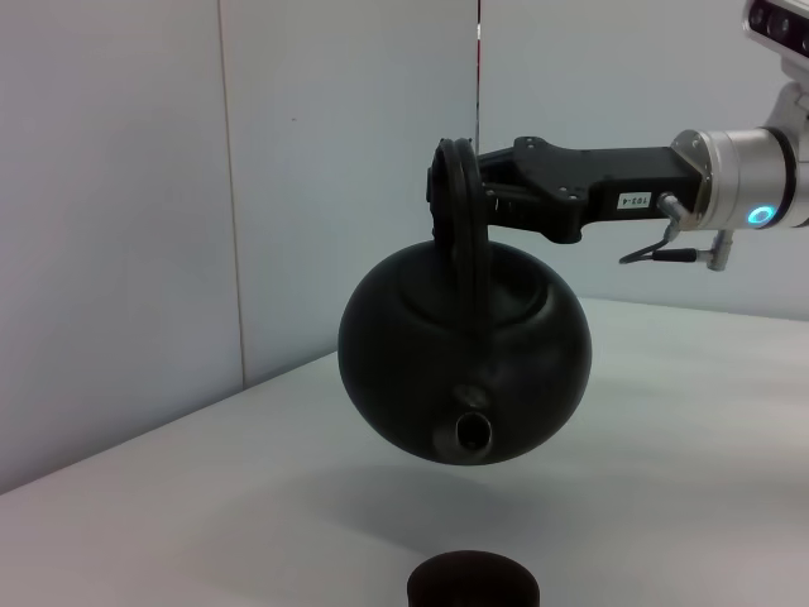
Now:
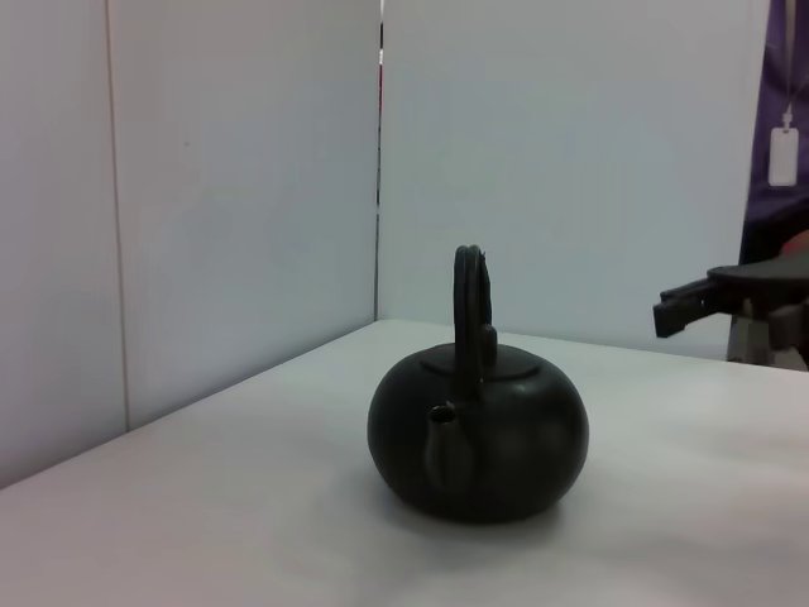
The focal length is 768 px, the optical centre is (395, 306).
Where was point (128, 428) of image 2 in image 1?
[244, 385]
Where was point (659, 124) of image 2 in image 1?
[771, 79]
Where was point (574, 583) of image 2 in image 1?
[677, 530]
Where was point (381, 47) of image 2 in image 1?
[479, 16]
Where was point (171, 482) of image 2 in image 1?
[285, 433]
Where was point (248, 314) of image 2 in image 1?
[352, 282]
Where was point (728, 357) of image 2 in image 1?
out of view
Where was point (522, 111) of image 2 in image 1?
[625, 73]
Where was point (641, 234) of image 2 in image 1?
hidden
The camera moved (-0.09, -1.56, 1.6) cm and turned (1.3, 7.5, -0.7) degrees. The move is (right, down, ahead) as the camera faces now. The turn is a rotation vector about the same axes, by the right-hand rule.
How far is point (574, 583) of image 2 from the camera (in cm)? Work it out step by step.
Match in image 1: (677, 530)
Lens distortion: small
Corrected for the turn = (677, 530) rotated by (-1.3, -7.5, 0.7) degrees = (566, 543)
Parallax in y = 543 − 583 = -40 px
Pixels from centre = 543 − 306 = 237 px
Depth = (focal length × move down − pixels from centre × move ahead) ÷ parallax = (768 × (-1.56) − 237 × 1.6) ÷ (-40) = (-1198.08 − 379.2) ÷ (-40) = -1577.28 ÷ (-40) = 39.4 cm
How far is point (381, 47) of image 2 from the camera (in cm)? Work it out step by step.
Match in image 1: (479, 16)
Lens distortion: small
Corrected for the turn = (479, 16) rotated by (-1.3, -7.5, 0.7) degrees = (381, 38)
Parallax in y = 38 − 47 = -9 px, too small to triangulate
Depth by eye ≈ 88.9 cm
